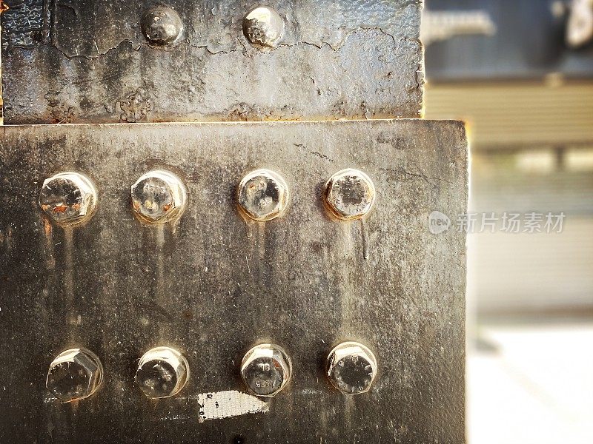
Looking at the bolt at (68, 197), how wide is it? Approximately 36 mm.
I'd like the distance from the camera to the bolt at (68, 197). Estimated at 370 mm.
